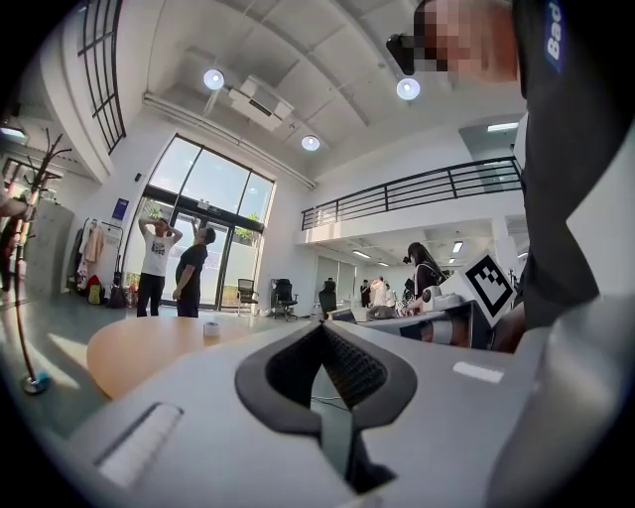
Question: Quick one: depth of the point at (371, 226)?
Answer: 11.3 feet.

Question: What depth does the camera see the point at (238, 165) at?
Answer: 13.8 feet.

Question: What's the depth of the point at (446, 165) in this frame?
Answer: 8.3 feet.

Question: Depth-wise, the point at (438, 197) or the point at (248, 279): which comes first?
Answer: The point at (438, 197).

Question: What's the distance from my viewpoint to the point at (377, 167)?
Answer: 12.5 feet.

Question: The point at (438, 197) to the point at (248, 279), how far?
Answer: 17.6 feet.

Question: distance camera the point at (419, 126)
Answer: 10.0 feet.

